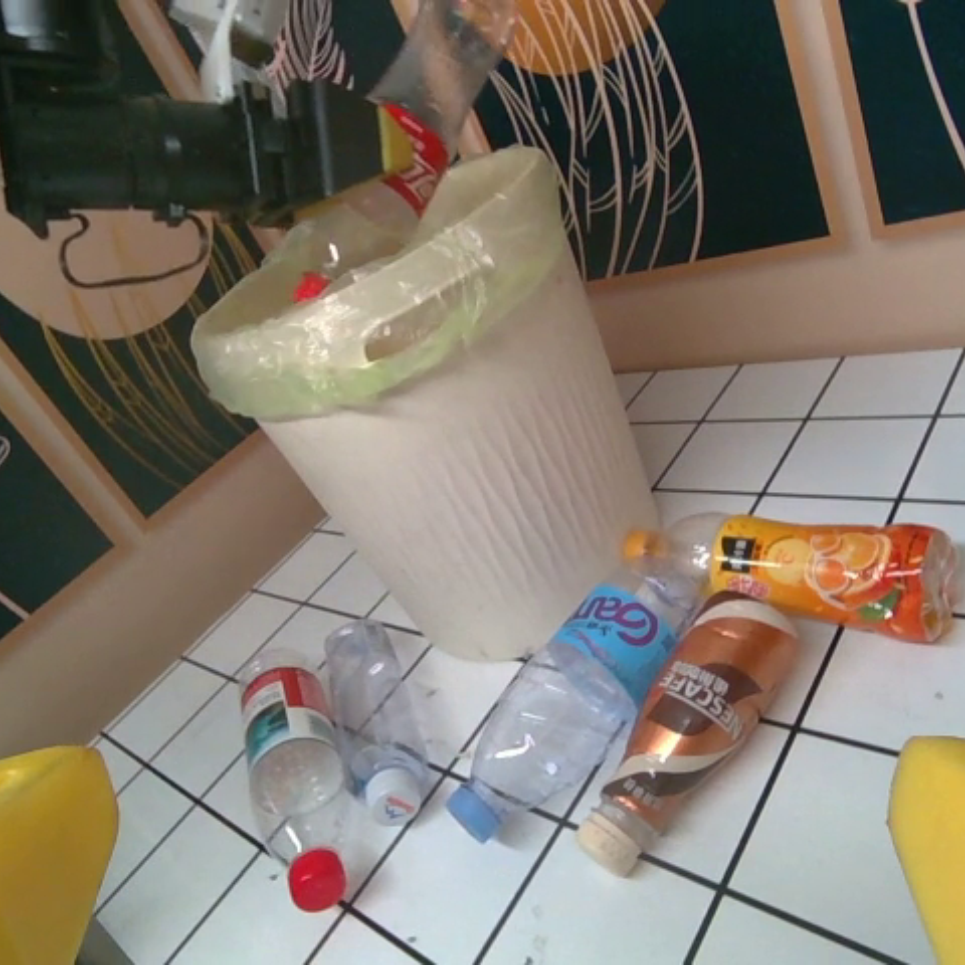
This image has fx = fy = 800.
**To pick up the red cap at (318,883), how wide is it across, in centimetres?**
It's about 3.0 cm across.

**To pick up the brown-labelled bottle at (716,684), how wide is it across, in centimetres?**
It's about 4.8 cm across.

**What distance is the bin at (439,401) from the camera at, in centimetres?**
It's 46.1 cm away.

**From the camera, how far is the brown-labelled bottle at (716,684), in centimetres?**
Close to 41.9 cm.

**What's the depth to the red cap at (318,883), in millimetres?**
The depth is 446 mm.

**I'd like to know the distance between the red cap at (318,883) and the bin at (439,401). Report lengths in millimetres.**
Looks like 282 mm.

